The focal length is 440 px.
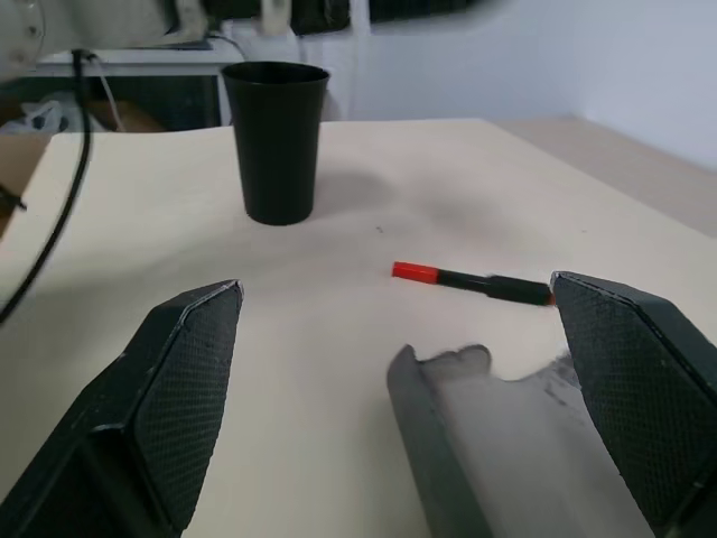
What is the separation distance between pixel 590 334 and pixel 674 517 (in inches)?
1.26

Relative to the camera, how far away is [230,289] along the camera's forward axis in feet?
0.311

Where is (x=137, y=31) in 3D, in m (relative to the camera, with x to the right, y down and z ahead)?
(-0.106, -0.117, 0.216)

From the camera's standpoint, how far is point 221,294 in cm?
8.9

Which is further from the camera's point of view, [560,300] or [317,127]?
[317,127]

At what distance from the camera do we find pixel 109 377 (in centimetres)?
6.1

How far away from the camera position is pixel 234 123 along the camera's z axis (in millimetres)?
317

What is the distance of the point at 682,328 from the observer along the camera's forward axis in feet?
0.224

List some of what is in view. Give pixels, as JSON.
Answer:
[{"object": "grey case", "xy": [504, 448]}]

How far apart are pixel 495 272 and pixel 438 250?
47 mm

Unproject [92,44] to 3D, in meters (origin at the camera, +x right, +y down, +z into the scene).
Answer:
(-0.124, -0.107, 0.208)

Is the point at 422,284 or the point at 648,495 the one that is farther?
the point at 422,284

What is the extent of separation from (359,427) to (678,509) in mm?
159

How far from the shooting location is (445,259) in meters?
0.337

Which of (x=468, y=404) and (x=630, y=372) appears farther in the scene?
(x=468, y=404)

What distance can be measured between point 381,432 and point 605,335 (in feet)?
0.483

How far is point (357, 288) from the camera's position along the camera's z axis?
0.990 ft

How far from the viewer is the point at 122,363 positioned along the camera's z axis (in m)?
0.063
